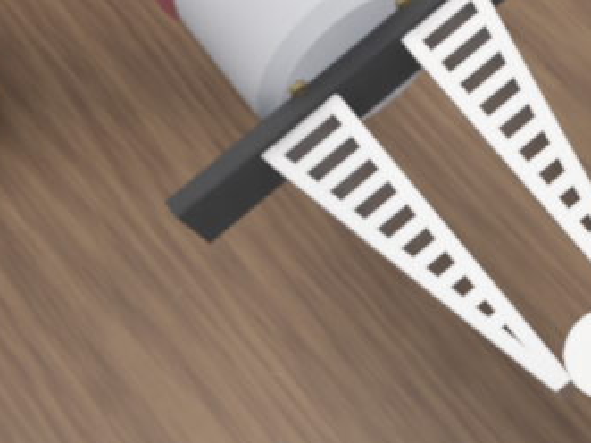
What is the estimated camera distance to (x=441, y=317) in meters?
0.667

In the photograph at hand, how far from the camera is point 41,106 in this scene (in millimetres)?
750

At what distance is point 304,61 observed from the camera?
429 millimetres

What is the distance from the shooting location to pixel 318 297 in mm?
681

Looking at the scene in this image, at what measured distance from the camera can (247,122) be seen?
728mm

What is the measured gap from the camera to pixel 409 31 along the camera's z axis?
43.5 cm

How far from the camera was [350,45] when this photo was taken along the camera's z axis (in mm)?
436
